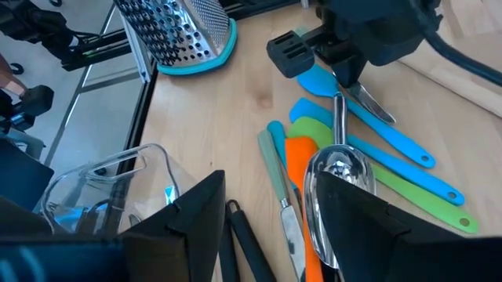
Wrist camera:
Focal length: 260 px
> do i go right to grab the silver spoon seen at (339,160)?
yes
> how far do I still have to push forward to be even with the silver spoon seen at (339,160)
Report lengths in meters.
0.143 meters
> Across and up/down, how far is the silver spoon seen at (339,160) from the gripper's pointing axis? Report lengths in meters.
right by 0.081 meters, then down by 0.056 meters
